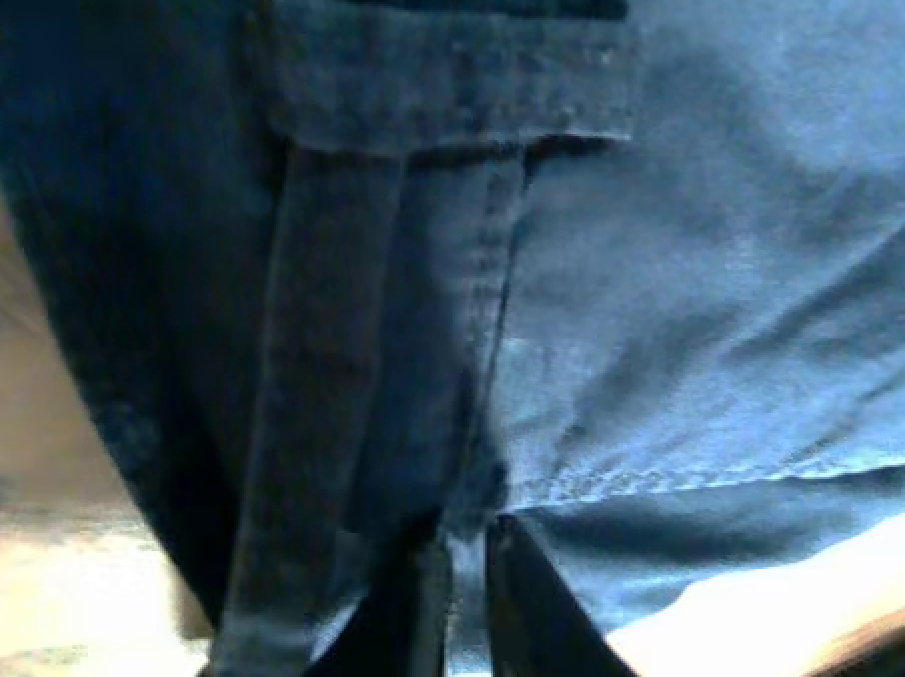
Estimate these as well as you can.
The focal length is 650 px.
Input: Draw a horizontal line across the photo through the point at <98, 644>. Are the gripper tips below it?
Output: no
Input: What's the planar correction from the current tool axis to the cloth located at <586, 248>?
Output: 1.7 centimetres right, then 4.3 centimetres up
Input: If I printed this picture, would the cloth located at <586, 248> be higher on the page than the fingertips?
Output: yes
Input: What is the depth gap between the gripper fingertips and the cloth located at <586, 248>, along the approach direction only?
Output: 1.1 centimetres
